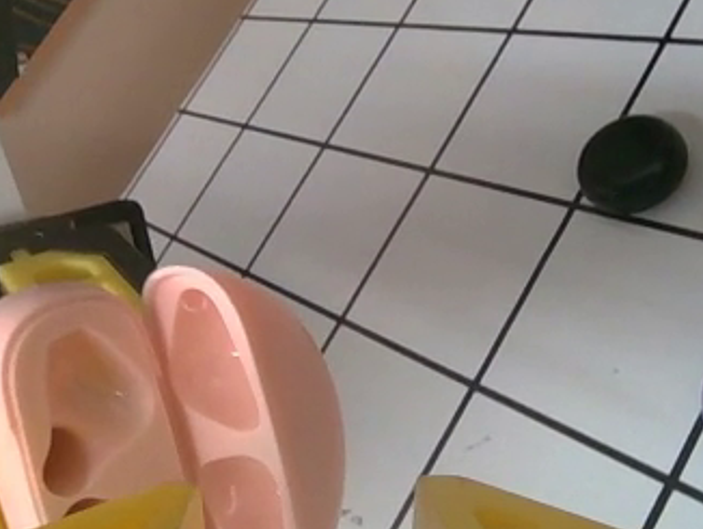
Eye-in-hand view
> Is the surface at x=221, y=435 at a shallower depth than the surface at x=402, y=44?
yes
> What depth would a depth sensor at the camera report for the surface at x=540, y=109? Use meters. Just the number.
0.466
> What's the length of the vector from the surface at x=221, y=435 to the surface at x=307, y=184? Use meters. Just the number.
0.458
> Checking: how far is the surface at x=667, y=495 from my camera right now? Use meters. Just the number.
0.332
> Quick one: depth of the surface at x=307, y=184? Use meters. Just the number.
0.561
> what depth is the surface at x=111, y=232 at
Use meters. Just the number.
0.177
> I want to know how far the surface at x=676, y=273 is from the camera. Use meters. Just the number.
0.373
